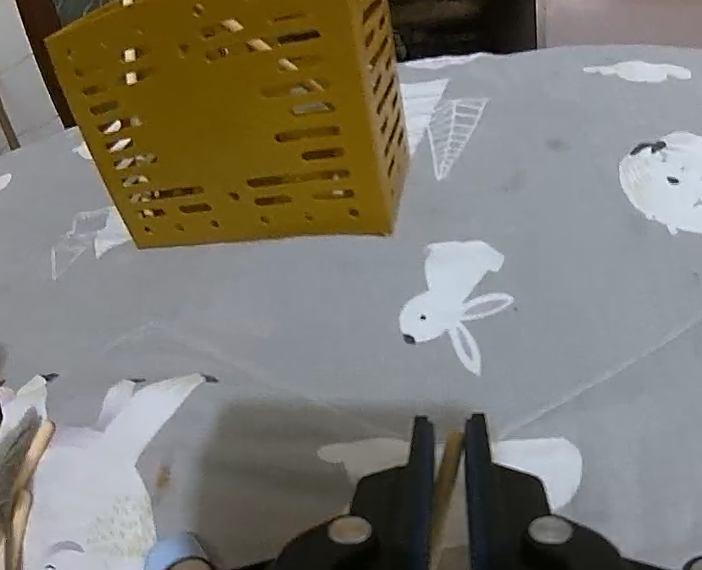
Operator: Tell me the distance from the viewpoint to the point at <213, 151>.
A) 41 cm B) 23 cm C) 12 cm D) 75 cm
Robot: B) 23 cm
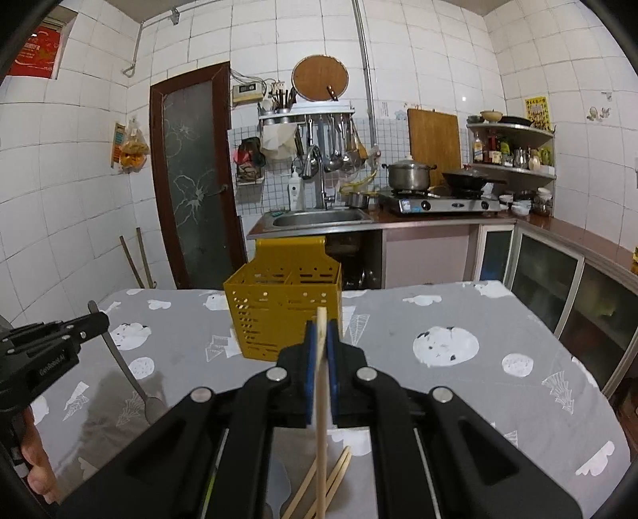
Operator: Tell me the distance from the viewpoint to the point at <161, 216>.
A) 229 cm B) 103 cm C) 341 cm D) 153 cm
Robot: D) 153 cm
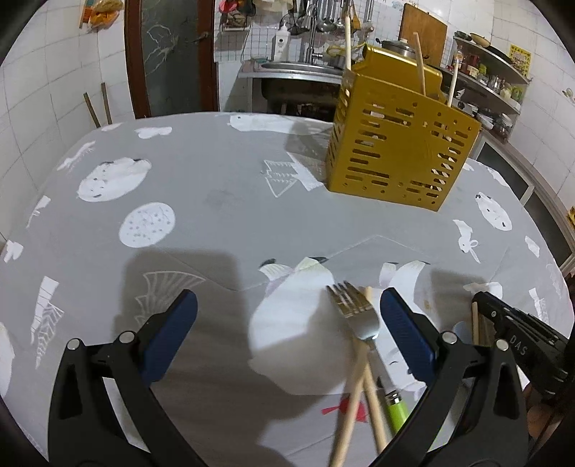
Operator: Tell me the distance from the viewpoint to the point at <347, 278>.
A) 17 cm B) 9 cm C) 4 cm D) 2 cm
Robot: A) 17 cm
